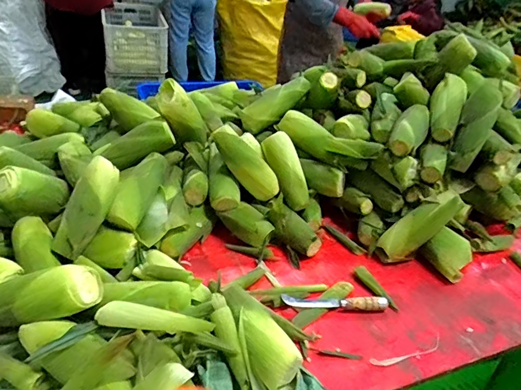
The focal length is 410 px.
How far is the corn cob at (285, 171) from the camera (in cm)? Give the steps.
Opposite edges: (271, 134), (306, 207)
Physical size across the view ≈ 18.7 cm
Size in pixels = √((306 - 271)² + (207 - 134)²) = 81 px
Distance from the camera = focal length · physical size / size in pixels = 410 · 18.7 / 81 = 94.7 cm
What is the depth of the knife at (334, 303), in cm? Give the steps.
Opposite edges: (283, 302), (389, 303)
Physical size across the view ≈ 19.7 cm
Size in pixels = √((389 - 283)² + (303 - 302)²) = 106 px
Distance from the camera = focal length · physical size / size in pixels = 410 · 19.7 / 106 = 76.2 cm
